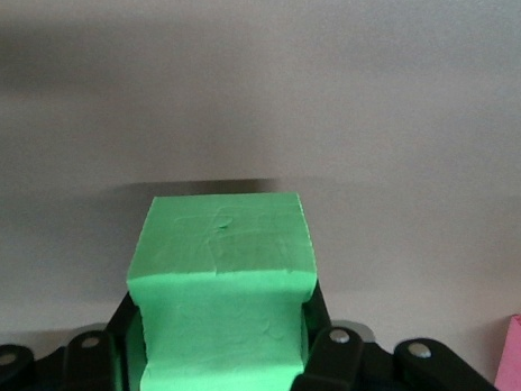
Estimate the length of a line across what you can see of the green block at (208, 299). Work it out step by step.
Physical size ≈ 5.4 cm
Edge pixels: (134, 299), (308, 299)
Size in pixels = 308 - 134 = 174 px
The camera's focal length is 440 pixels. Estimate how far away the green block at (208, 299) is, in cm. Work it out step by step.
Distance from the camera = focal length · physical size / size in pixels = 440 · 5.4 / 174 = 13.7 cm
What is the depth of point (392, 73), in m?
0.194
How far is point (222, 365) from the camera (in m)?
0.141
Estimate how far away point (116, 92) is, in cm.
19.5
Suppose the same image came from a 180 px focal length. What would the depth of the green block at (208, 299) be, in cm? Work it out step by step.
Distance from the camera = focal length · physical size / size in pixels = 180 · 5.4 / 174 = 5.6 cm
